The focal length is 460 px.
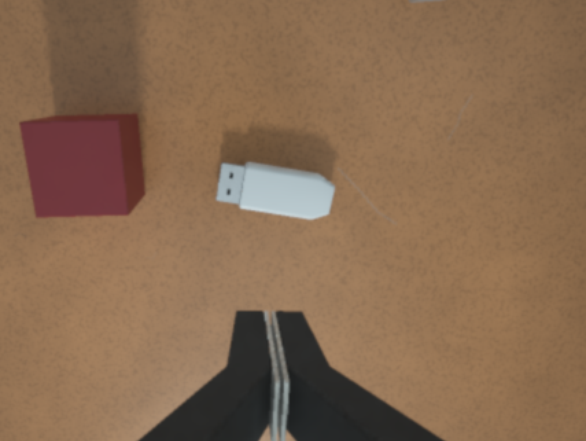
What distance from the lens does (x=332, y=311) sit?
198 mm

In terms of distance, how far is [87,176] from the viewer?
0.140m

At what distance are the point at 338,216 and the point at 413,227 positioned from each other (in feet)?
0.101

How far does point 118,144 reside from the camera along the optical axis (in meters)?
0.139

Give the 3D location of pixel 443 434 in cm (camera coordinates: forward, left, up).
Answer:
(22.3, -7.0, -10.2)

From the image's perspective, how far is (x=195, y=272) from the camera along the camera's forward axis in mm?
185

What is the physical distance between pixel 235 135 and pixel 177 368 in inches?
4.12

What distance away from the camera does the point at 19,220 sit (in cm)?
17.0

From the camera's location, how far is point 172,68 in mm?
163

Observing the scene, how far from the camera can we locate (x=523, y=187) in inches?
7.56

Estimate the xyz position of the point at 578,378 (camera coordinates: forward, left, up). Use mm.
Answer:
(222, -128, -72)

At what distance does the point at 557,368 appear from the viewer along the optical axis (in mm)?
219
